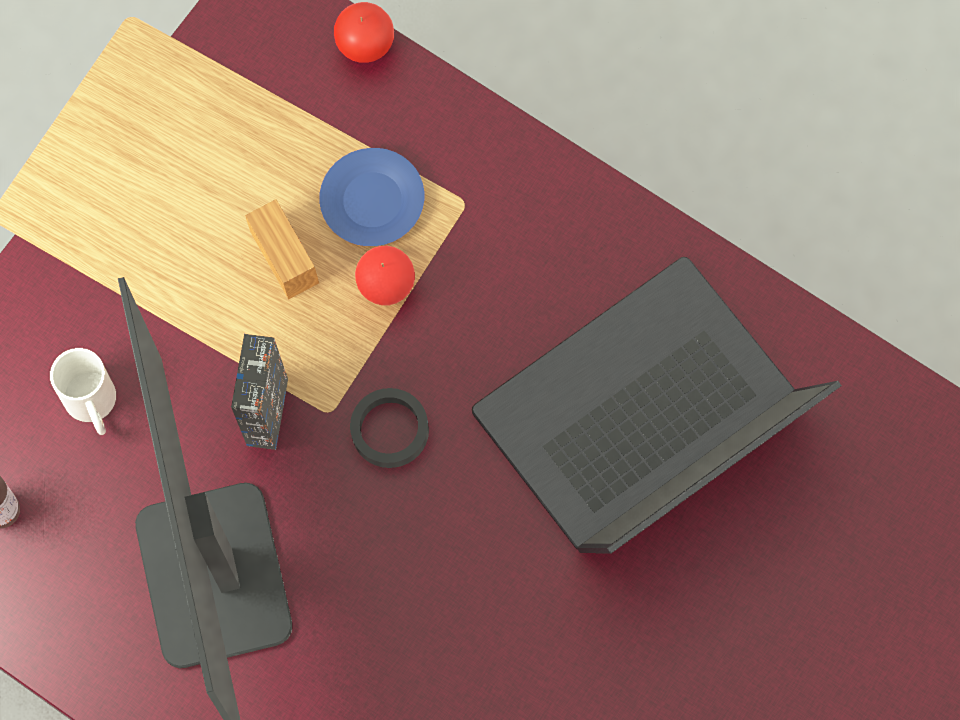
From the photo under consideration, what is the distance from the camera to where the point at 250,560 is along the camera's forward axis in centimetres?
393.5

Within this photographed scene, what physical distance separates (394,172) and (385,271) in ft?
0.573

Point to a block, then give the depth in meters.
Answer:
(282,249), 4.004 meters

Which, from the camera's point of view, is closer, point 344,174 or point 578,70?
point 344,174

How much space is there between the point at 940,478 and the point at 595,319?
1.613ft

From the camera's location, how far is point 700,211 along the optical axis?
4884 millimetres

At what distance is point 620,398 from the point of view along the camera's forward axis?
13.051ft

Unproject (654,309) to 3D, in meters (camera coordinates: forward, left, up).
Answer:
(4.014, -0.229, 0.066)

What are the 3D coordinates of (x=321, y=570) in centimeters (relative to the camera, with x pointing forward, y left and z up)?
(393.7, 20.4, -27.0)

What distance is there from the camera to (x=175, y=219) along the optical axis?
4094 mm

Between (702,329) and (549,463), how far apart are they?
0.884 ft

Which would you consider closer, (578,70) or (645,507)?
(645,507)

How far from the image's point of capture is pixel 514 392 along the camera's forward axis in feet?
13.083

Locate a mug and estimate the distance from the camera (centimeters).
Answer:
[83, 386], 402.4 centimeters

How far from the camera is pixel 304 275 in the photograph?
400.4 cm

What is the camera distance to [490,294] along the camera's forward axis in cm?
404.3

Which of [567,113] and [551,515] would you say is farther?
[567,113]

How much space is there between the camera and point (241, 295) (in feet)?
13.309

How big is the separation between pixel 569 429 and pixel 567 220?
11.56 inches
